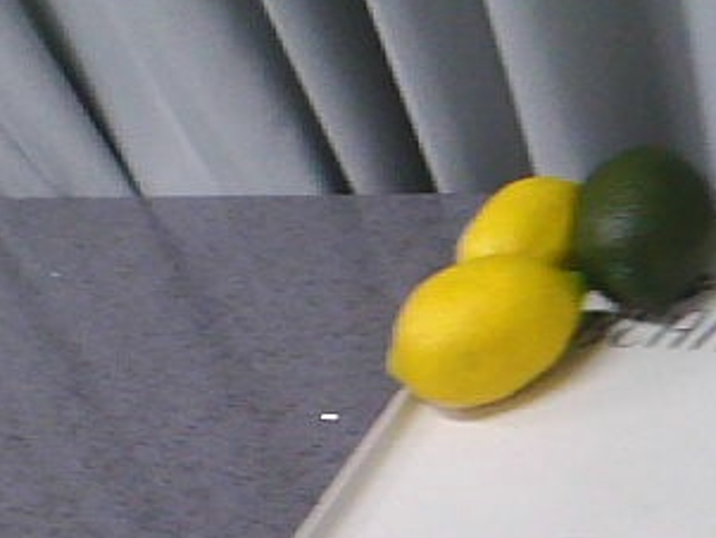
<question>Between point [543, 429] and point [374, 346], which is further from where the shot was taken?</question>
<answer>Point [374, 346].</answer>
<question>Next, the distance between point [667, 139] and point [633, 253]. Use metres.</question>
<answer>0.168 meters.</answer>
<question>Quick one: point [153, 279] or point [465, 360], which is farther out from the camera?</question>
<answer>Point [153, 279].</answer>
